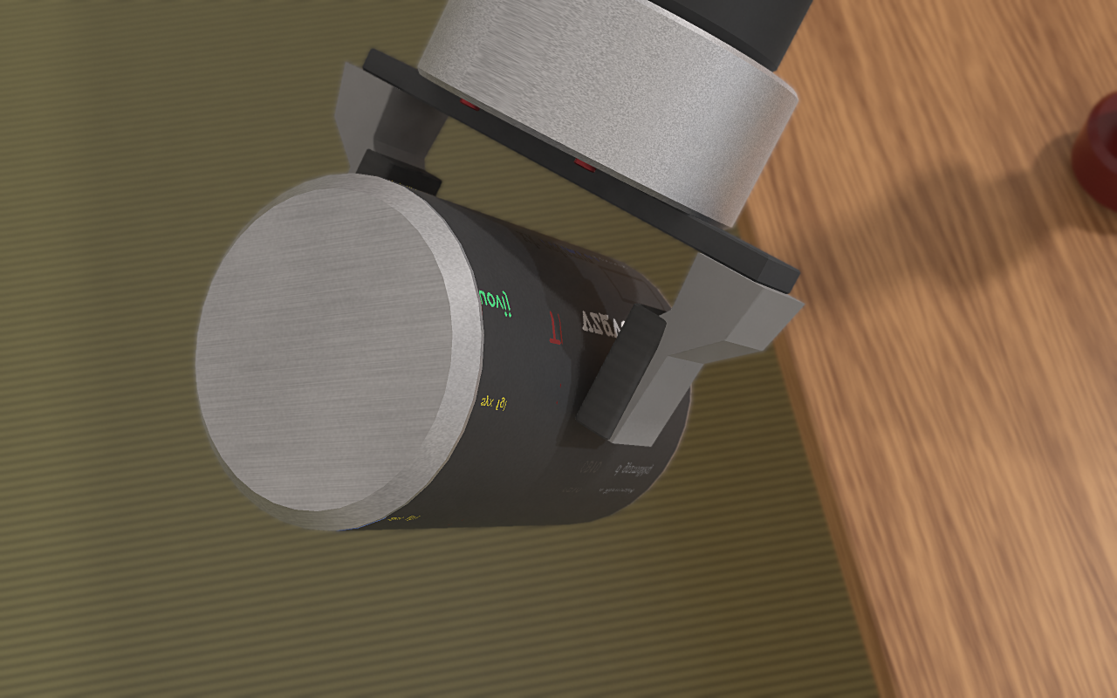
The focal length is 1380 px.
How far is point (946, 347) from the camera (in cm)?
72.0
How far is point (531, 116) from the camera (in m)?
0.280
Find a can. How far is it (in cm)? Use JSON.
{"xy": [415, 366], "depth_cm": 26.8}
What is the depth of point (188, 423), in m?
1.451
